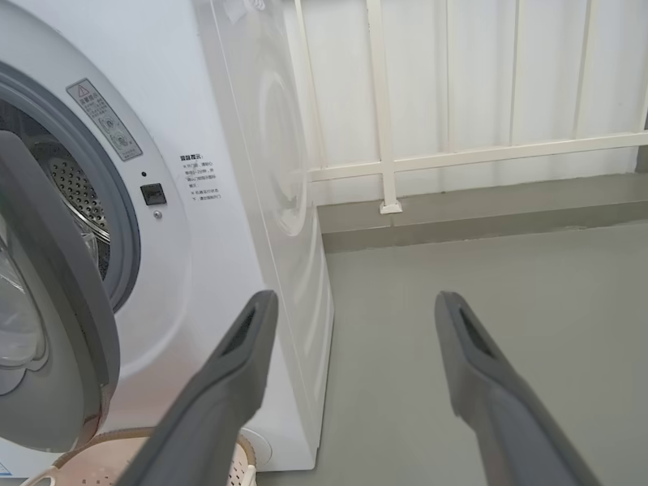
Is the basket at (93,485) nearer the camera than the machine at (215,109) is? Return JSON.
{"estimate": false}
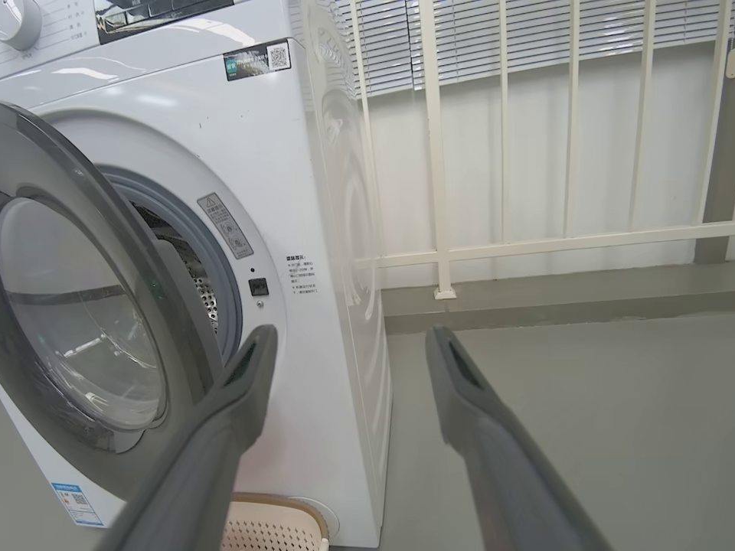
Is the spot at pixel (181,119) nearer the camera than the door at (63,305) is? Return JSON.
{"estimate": true}
